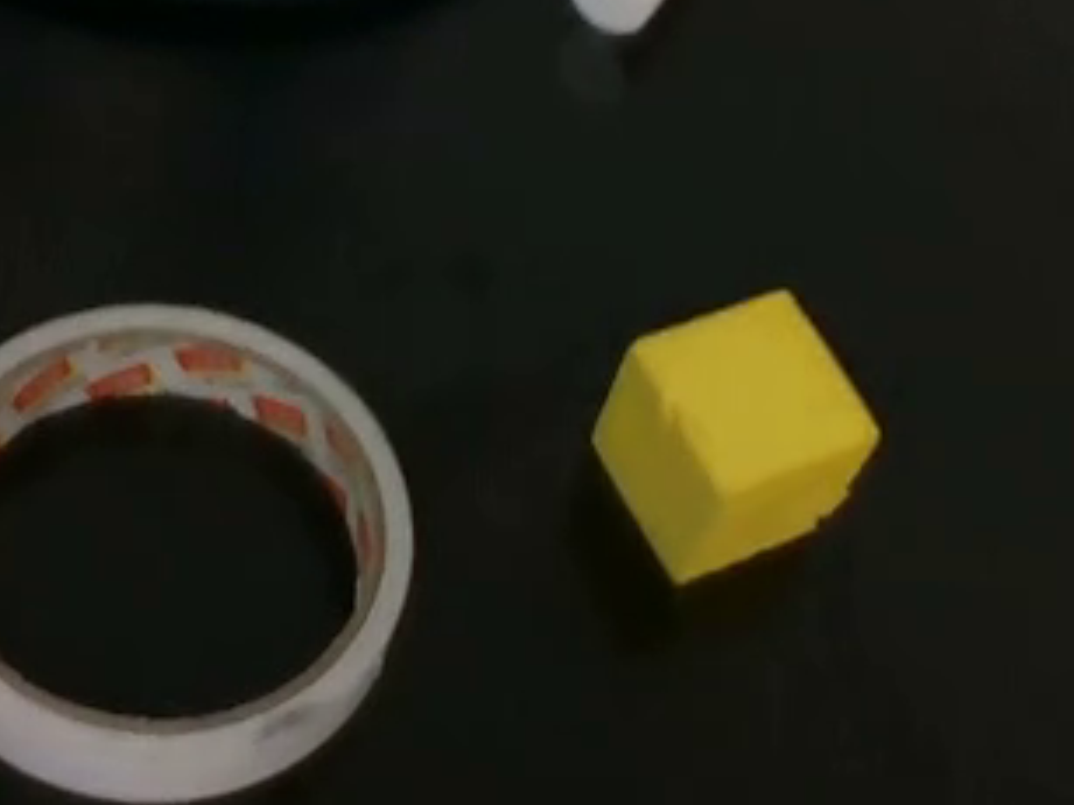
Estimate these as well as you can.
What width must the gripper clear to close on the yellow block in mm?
The real width of the yellow block is roughly 51mm.
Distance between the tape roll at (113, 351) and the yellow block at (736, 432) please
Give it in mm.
The distance separating the tape roll at (113, 351) and the yellow block at (736, 432) is roughly 127mm.
